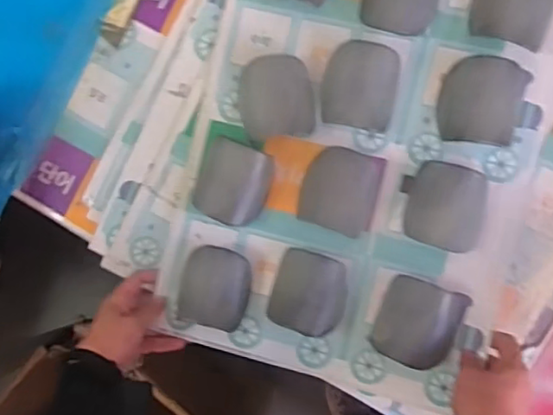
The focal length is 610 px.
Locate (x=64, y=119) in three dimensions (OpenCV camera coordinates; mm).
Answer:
(-276, -110, 787)

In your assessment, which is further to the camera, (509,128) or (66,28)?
(66,28)

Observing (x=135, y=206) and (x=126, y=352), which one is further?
(x=135, y=206)

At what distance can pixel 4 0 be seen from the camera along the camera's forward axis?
79.4 cm

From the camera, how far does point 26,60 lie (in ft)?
2.60

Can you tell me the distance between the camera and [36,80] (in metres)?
0.79

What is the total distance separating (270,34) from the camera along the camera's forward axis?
2.498ft

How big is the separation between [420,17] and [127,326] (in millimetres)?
485

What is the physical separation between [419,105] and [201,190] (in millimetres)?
273

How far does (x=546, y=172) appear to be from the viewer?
72.8cm

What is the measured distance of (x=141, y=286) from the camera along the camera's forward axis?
740 mm

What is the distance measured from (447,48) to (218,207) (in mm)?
322

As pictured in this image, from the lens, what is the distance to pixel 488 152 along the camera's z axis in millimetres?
730

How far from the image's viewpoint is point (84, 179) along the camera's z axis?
78.2cm

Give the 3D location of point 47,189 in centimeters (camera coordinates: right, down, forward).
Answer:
(-30.3, -2.1, 79.1)

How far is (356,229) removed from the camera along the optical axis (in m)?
0.72

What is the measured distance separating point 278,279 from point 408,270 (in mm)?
151

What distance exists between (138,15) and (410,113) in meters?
0.36

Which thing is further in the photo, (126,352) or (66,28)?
(66,28)

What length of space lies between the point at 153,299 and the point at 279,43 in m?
0.35

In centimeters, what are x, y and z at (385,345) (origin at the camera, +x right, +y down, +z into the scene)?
(11.8, 15.4, 67.0)
